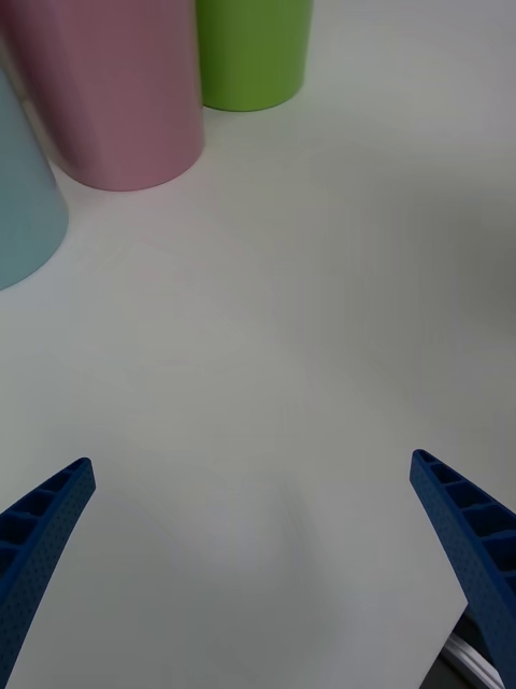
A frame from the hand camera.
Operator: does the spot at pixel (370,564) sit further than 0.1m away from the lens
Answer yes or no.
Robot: yes
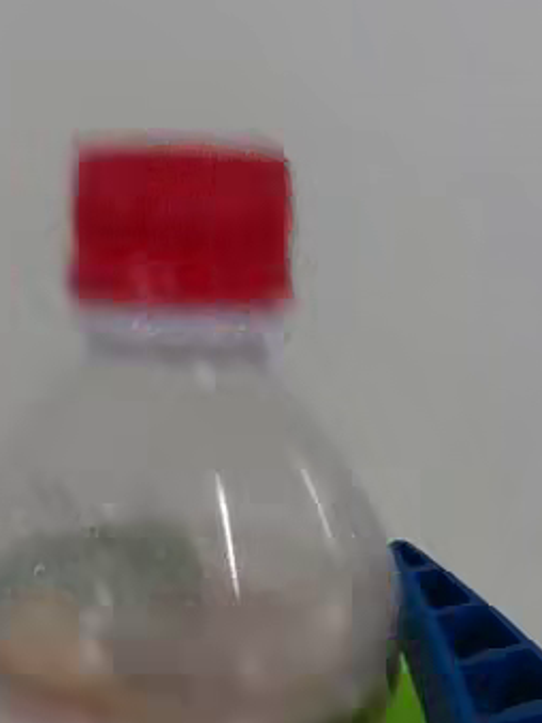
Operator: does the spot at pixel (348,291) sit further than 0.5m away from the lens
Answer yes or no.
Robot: no
